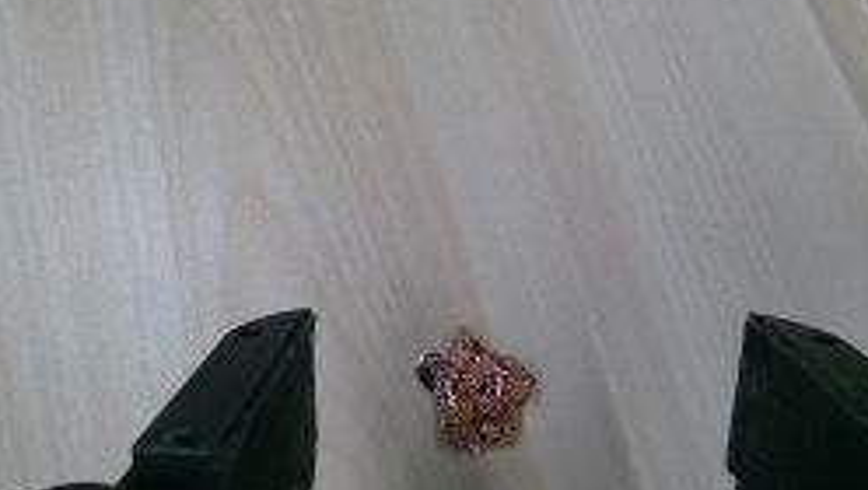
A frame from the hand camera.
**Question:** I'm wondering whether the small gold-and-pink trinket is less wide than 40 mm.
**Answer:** Yes.

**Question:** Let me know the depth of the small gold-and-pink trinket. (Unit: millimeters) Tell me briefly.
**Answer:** The camera is separated from the small gold-and-pink trinket by 136 mm.

